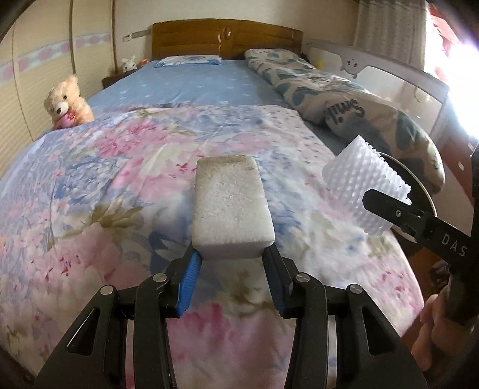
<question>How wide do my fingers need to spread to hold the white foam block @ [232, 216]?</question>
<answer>4.6 cm</answer>
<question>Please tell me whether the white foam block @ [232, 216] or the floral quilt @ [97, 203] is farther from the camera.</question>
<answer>the floral quilt</answer>
